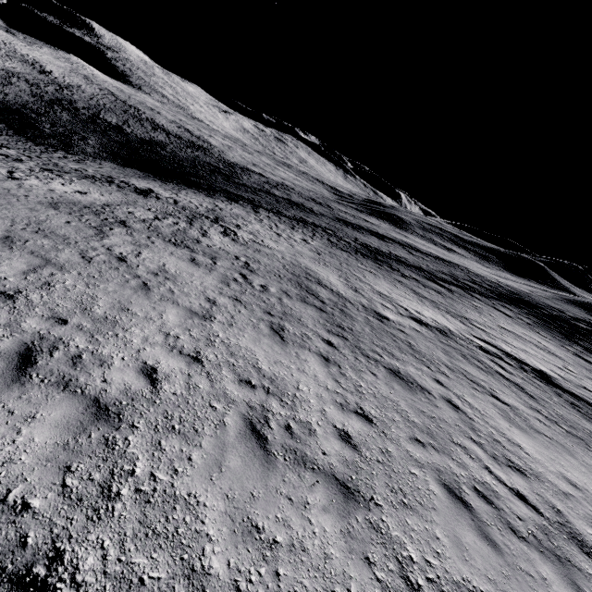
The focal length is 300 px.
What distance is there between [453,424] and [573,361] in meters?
21.1

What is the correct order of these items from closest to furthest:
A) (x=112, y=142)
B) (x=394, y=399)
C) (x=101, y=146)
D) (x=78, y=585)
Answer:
(x=78, y=585) → (x=394, y=399) → (x=101, y=146) → (x=112, y=142)

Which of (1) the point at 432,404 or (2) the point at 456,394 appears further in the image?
(2) the point at 456,394

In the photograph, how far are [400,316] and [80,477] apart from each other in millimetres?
15597

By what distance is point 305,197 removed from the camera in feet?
235

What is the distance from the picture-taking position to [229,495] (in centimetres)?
415

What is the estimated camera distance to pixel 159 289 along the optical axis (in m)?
9.21

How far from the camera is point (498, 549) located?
4.96m

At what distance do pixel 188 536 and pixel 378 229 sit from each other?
201 feet

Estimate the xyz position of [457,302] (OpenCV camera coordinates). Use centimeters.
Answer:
(1405, 60, 2577)

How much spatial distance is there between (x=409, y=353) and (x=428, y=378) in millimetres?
1622

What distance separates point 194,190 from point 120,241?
3310 cm

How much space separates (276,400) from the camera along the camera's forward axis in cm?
635

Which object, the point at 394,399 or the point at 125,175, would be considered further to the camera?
the point at 125,175

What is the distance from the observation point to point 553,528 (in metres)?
5.92

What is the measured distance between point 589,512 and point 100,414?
10.5 m

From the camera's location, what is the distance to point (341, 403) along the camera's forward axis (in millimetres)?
7102

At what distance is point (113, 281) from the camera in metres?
8.59

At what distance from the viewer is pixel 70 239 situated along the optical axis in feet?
34.1

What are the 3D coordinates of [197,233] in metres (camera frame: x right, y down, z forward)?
(-5.97, -3.78, 17.94)

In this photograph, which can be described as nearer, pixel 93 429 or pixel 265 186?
pixel 93 429

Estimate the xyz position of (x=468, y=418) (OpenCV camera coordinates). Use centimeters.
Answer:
(510, 362, 874)

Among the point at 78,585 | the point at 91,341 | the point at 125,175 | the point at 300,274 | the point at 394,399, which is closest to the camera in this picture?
the point at 78,585
